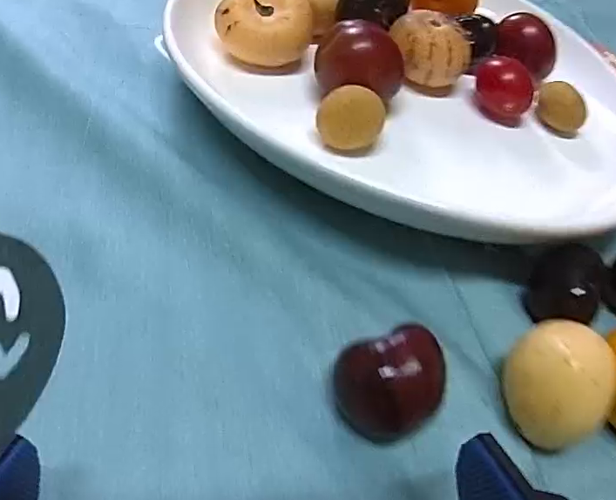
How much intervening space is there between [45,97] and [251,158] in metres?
0.105

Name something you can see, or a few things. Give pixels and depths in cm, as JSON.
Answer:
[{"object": "blue-clothed worktop", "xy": [160, 222], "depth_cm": 18.2}, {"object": "dark red plum", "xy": [389, 379], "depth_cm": 13.5}]

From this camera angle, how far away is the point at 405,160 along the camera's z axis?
0.219 metres

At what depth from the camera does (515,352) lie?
15.0 cm

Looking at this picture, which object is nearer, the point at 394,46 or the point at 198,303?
the point at 198,303

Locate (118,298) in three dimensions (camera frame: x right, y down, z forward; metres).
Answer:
(-0.059, 0.015, 0.160)

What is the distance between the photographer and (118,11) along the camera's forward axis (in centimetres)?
28.5

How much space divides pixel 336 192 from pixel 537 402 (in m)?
0.091

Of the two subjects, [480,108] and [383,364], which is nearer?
[383,364]

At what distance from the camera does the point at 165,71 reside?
9.56 inches

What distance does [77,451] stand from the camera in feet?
0.412

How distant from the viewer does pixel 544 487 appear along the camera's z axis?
0.462ft

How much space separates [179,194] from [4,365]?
8.8 cm

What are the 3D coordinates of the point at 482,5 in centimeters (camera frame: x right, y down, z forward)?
(12.0, -16.4, 32.1)

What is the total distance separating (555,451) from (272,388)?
0.305ft

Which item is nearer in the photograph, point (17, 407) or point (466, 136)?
point (17, 407)

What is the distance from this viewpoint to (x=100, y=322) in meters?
0.153

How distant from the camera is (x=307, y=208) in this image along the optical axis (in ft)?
0.649
